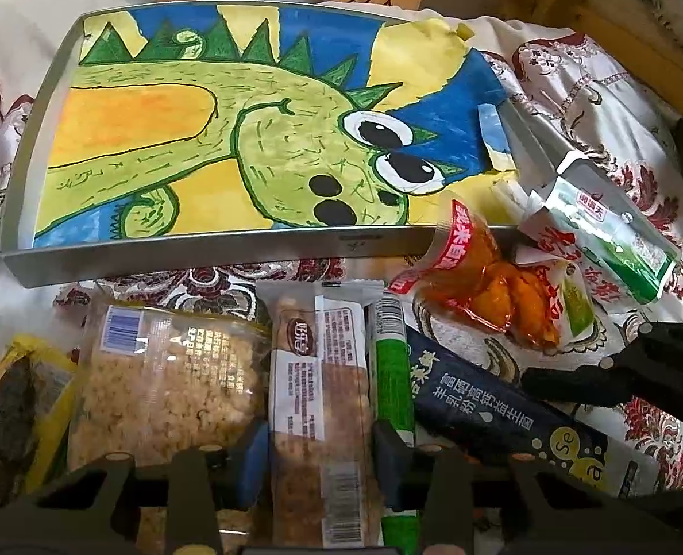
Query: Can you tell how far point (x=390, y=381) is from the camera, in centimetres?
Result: 18.2 cm
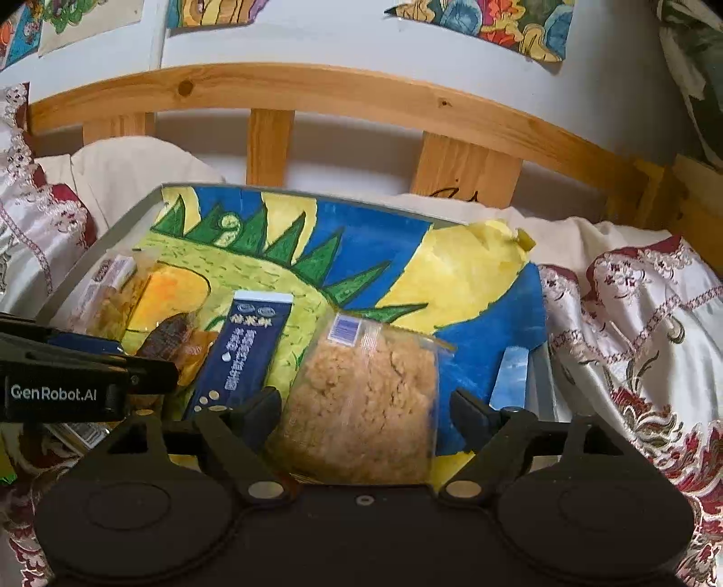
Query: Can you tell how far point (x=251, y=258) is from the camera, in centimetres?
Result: 26.8 cm
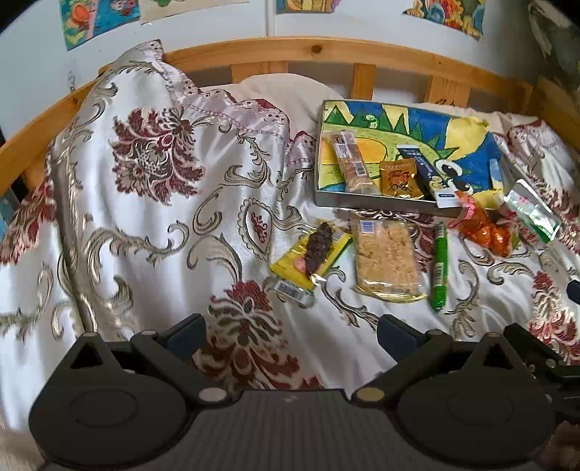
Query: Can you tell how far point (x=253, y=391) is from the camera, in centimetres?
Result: 6.0 cm
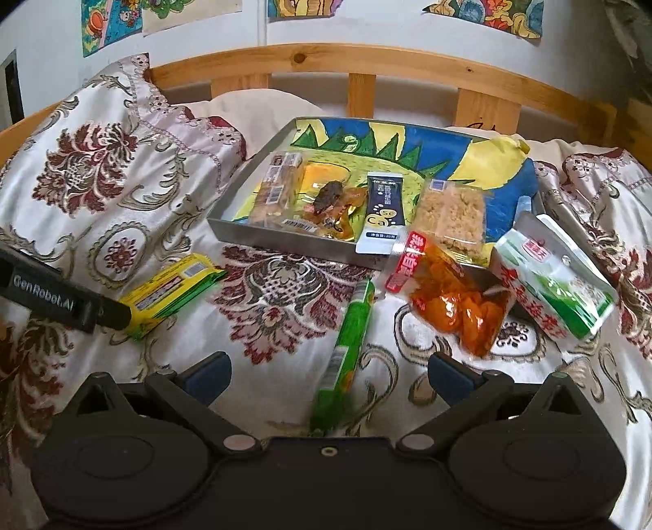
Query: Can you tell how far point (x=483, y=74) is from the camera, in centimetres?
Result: 37.3 cm
